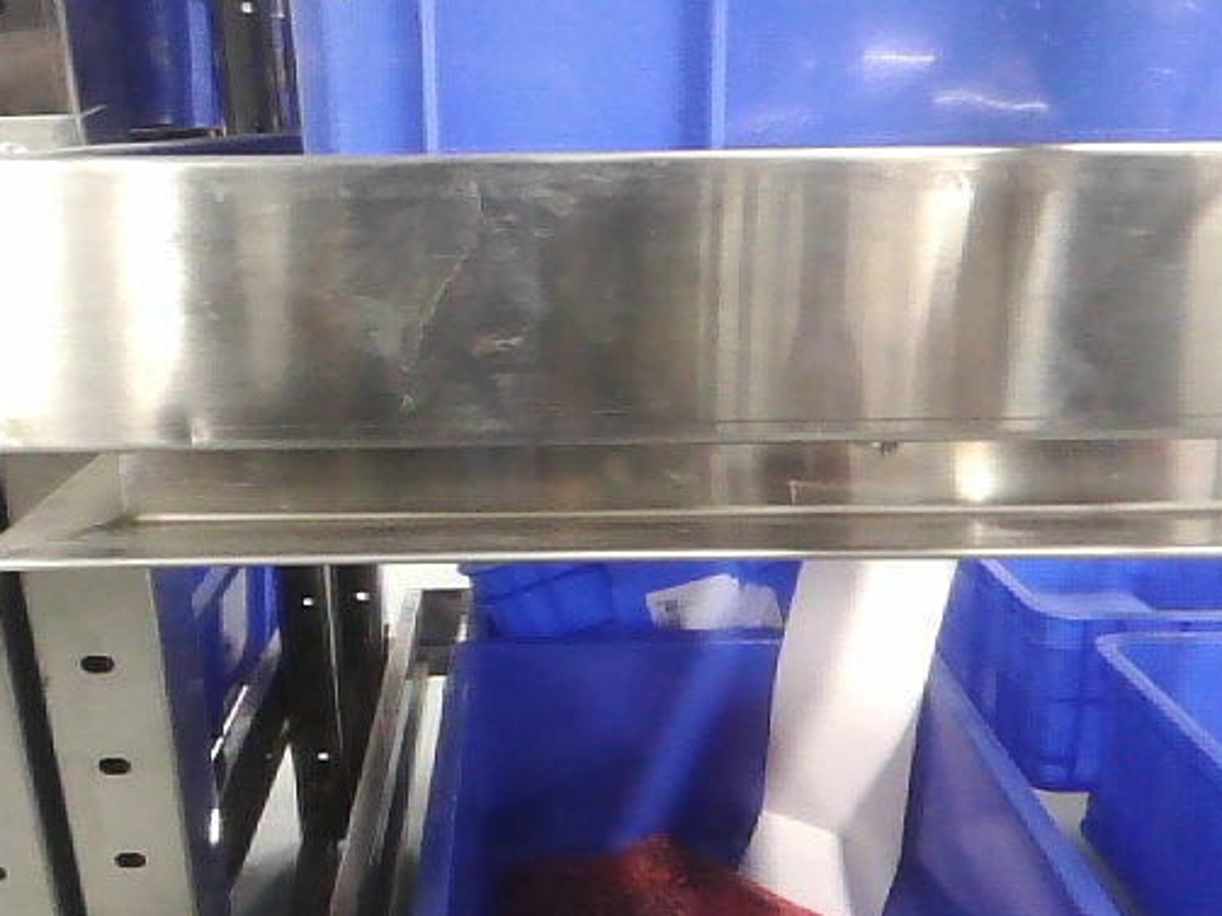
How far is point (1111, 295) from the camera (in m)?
0.281
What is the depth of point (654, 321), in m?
0.283
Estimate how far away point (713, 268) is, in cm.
27.8
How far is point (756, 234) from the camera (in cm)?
27.7
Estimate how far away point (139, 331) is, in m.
0.283
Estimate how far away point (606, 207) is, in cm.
27.7
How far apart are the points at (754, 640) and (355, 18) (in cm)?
71.2
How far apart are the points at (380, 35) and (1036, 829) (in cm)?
58.9
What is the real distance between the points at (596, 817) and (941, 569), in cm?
32.3
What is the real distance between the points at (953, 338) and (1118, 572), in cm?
126.4
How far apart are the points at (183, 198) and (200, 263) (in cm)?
1.5
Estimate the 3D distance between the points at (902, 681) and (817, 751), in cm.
8.8
